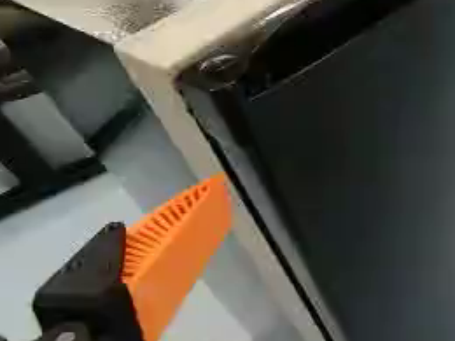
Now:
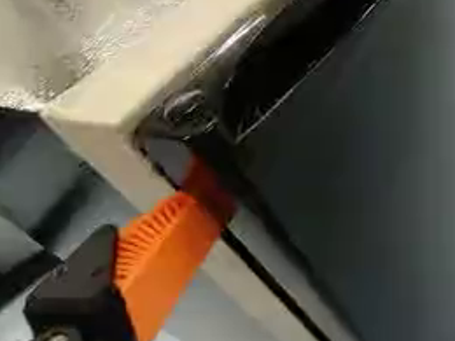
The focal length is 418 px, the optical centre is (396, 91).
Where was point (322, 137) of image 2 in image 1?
[327, 113]
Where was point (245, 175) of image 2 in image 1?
[254, 129]
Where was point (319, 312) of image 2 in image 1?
[297, 259]
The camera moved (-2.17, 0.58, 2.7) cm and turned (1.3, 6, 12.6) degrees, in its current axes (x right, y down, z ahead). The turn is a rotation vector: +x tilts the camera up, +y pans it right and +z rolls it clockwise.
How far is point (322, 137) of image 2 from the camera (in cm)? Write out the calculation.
In image 1: (327, 113)
Lens distortion: small
Corrected for the turn = (327, 113) rotated by (-1.3, -6, -12.6) degrees = (289, 143)
Parallax in x = 289 - 322 = -33 px
Pixels from centre = 289 - 396 = -107 px
Depth = (focal length * move right - pixels from centre * move ahead) / parallax = (418 * (-2.17) - (-107) * 2.7) / (-33) = (-907.06 - (-288.9)) / (-33) = -618.16 / (-33) = 18.7 cm
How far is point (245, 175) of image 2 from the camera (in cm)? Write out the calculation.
In image 1: (254, 129)
Lens distortion: small
Corrected for the turn = (254, 129) rotated by (-1.3, -6, -12.6) degrees = (217, 177)
Parallax in x = 217 - 245 = -28 px
Pixels from centre = 217 - 396 = -179 px
Depth = (focal length * move right - pixels from centre * move ahead) / parallax = (418 * (-2.17) - (-179) * 2.7) / (-28) = (-907.06 - (-483.3)) / (-28) = -423.76 / (-28) = 15.1 cm
